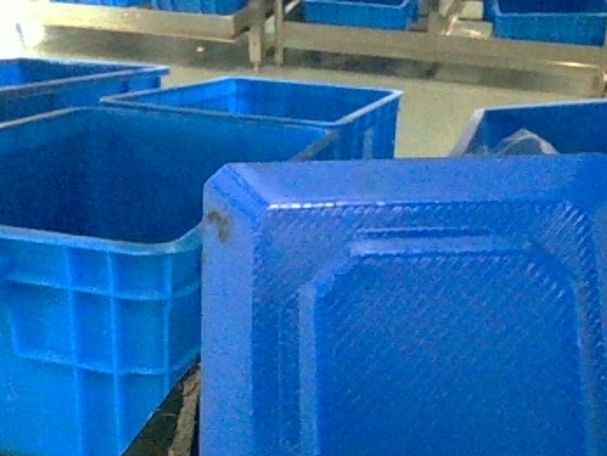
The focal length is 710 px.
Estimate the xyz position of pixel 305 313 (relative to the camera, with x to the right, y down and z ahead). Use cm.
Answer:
(0.0, 0.8, 6.6)

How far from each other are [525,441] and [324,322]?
22 mm

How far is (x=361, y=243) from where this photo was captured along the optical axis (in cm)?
6.6

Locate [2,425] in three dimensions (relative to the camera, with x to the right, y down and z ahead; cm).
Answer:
(-19.4, 12.8, 46.6)

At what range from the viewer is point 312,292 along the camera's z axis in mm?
66

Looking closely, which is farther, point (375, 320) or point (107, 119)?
point (107, 119)

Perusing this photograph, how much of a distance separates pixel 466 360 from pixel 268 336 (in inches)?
0.74

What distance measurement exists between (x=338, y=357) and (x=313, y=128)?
73.1 cm

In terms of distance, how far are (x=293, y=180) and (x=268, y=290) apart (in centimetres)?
1.2

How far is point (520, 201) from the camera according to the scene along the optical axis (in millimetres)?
65

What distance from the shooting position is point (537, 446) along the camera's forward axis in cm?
6.4

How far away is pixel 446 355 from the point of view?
6.6 centimetres

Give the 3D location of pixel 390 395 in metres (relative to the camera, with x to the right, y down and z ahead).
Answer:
(0.008, 0.016, 0.065)

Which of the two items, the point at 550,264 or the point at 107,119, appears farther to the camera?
the point at 107,119

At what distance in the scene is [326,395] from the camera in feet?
0.214

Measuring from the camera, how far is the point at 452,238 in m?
0.065

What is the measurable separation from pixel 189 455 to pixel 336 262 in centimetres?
2.4

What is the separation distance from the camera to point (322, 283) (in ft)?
0.216

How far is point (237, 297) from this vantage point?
0.069 meters
